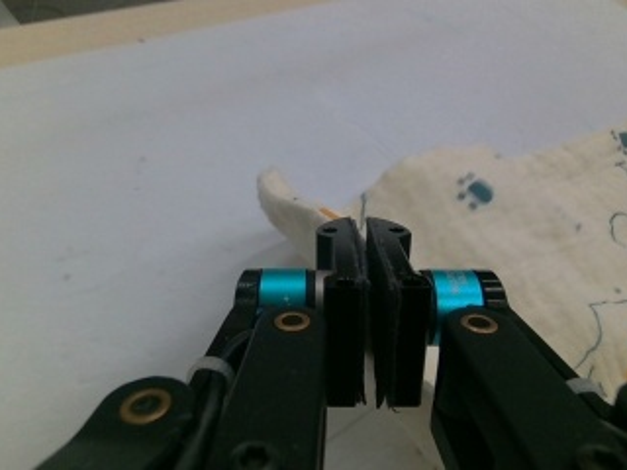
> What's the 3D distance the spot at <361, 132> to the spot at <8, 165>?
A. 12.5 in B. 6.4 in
B. 6.4 in
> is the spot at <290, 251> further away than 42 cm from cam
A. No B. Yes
A. No
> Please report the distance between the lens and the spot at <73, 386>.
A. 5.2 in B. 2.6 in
A. 5.2 in
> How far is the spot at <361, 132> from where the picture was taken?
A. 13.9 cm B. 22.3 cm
B. 22.3 cm
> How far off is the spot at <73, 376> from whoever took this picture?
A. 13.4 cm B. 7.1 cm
A. 13.4 cm
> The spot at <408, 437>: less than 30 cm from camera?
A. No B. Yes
B. Yes
